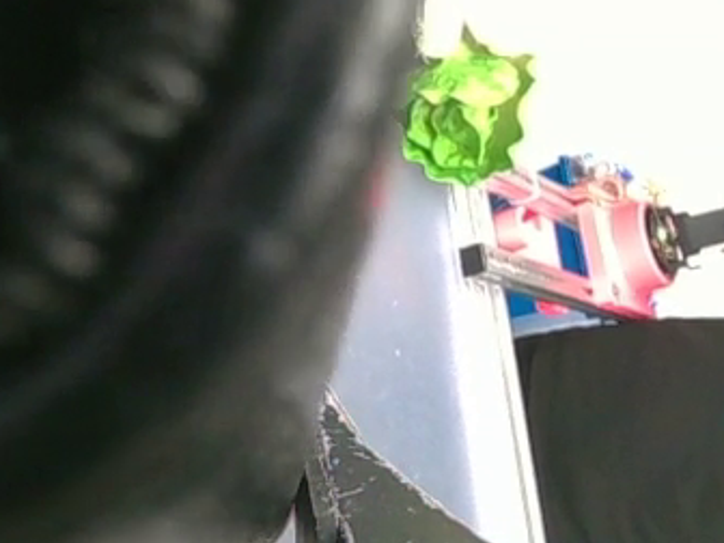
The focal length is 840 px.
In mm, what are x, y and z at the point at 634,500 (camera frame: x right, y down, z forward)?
(321, 272, 1035)

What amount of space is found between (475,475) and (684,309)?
1.612 feet

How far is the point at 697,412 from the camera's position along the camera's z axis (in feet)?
3.449

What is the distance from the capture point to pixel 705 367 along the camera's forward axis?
106.9 centimetres

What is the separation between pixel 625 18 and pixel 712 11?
0.221m

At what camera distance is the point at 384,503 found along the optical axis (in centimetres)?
8.9

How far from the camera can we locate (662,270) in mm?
1042

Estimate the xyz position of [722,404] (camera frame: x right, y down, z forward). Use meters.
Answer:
(0.427, 0.157, 1.044)

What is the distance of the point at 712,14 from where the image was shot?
2.362 meters

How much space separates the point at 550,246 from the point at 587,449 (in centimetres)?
26.7

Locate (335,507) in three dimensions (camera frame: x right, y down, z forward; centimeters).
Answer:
(-0.3, 2.4, 8.7)

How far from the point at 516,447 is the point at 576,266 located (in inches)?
11.24

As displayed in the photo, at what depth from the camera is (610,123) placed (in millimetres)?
2400

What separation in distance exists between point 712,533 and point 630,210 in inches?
15.08

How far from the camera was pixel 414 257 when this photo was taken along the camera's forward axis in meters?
0.773

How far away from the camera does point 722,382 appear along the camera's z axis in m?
1.053

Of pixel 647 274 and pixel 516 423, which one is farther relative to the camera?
pixel 647 274

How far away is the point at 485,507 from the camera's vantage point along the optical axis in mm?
766

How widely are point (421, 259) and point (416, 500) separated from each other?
69.5 centimetres
